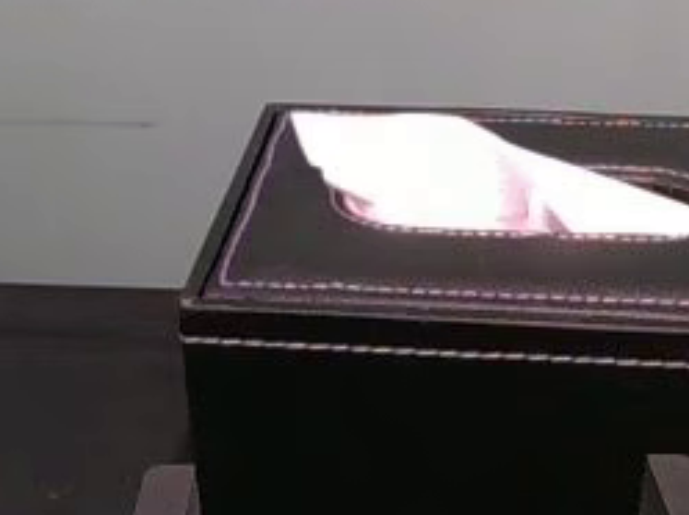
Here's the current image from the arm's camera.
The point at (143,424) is 0.00 metres above the tabletop.
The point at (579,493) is 0.04 metres above the tabletop.
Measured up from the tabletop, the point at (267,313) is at 0.10 metres.
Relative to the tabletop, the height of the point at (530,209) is 0.10 metres.
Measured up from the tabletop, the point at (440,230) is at 0.09 metres.
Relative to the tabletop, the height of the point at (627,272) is 0.09 metres.
